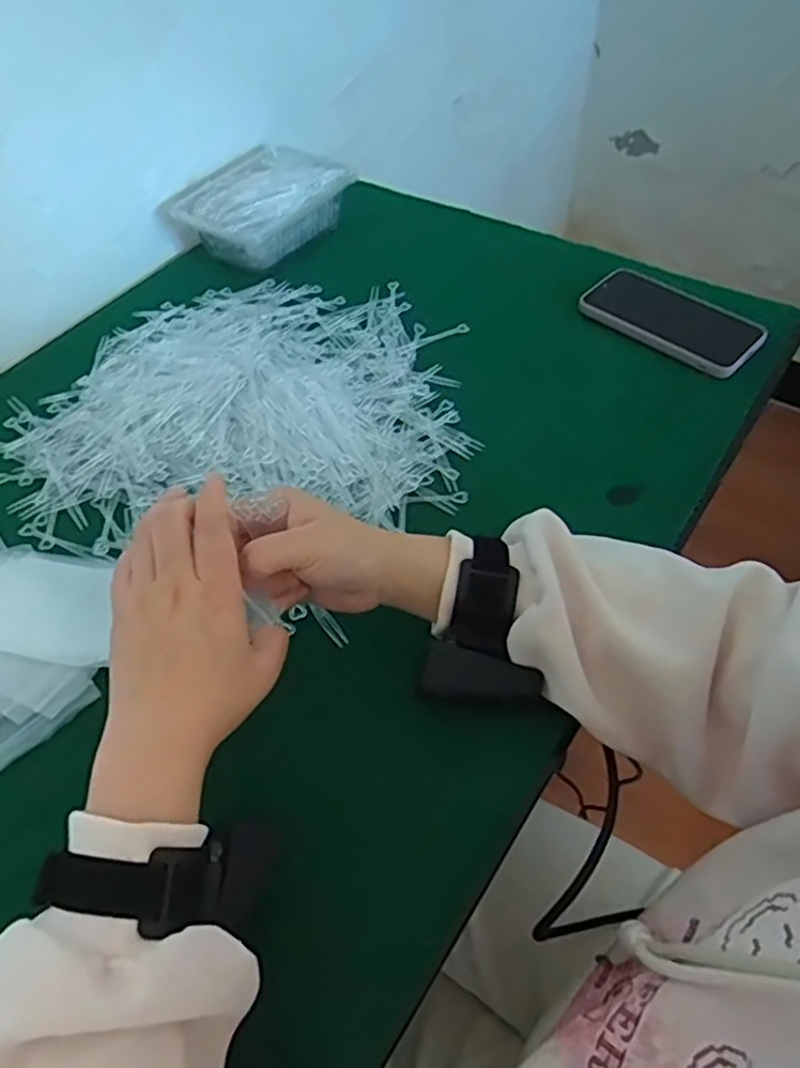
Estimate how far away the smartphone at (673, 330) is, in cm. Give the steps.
Edge pixels: (590, 287), (750, 358)
True size parallel to the image plane ≈ 16.4 cm
Size in the image = √((750 − 590)² + (358 − 287)²) = 175 px
Focal length ≈ 690 px
Distance = focal length × true size / size in the image = 690 × 16.4 / 175 = 64.7 cm
